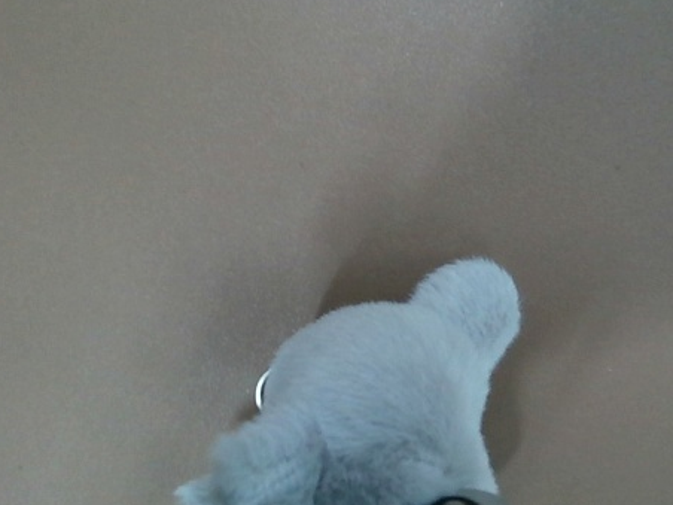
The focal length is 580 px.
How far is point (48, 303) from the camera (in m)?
0.181
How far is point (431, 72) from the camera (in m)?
0.165
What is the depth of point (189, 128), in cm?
17.1
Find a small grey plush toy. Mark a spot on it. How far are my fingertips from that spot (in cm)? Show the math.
Where the fingertips would meet: at (376, 464), depth ≈ 16.4 cm
Small grey plush toy: at (367, 429), depth ≈ 11.7 cm
Ahead = object depth - fingertip depth = 11.7 - 16.4 = -4.7 cm
Right of the fingertips ≈ 0.1 cm
Down from the fingertips ≈ -2.4 cm
Straight-line distance = √(ahead² + right² + down²) = √((-4.7)² + 0.1² + (-2.4)²) = 5.3 cm
